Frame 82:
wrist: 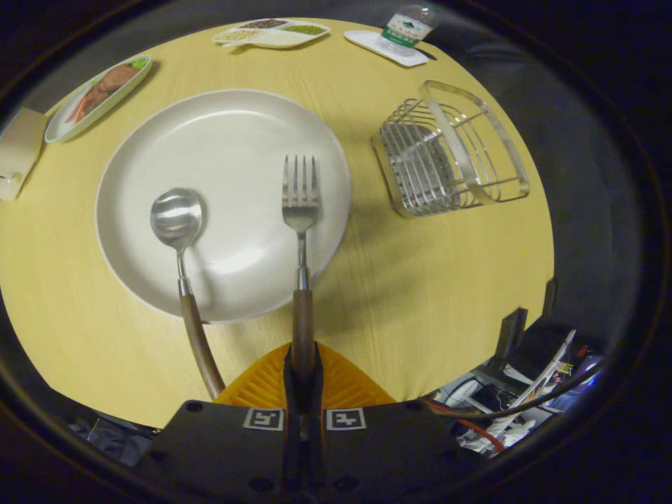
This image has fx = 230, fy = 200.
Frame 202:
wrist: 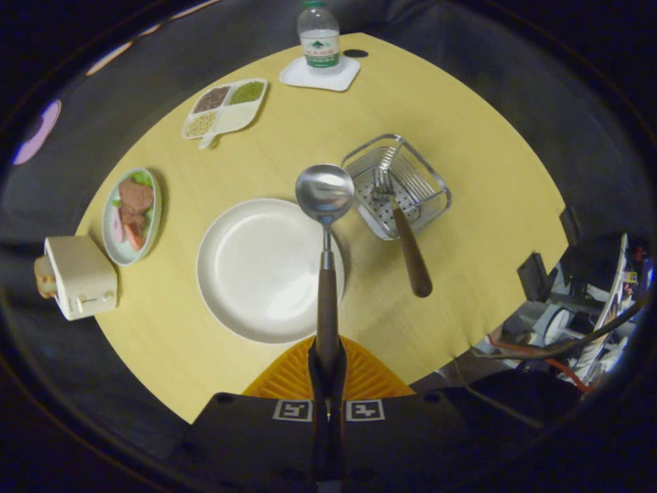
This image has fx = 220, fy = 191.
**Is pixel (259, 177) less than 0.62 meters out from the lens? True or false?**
True.

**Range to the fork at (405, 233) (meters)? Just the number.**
0.176

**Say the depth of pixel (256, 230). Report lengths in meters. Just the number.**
0.289

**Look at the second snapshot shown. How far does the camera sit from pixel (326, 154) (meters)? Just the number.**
0.303

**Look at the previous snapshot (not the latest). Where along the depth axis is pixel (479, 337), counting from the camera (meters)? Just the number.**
0.238

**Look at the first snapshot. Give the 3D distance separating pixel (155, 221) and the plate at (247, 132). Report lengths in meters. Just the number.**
0.111

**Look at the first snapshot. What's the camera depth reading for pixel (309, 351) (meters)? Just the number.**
0.108

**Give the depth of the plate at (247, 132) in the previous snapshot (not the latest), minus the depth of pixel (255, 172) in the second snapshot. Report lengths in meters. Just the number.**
-0.151

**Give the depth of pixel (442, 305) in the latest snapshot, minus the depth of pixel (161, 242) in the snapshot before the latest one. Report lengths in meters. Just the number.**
0.137

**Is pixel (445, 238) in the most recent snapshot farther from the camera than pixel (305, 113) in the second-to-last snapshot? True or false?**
True.

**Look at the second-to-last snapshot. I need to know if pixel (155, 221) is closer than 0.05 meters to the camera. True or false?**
False.

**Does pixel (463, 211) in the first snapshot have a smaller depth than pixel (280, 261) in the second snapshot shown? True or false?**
True.

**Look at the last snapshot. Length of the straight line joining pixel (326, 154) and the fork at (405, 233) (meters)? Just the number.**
0.201

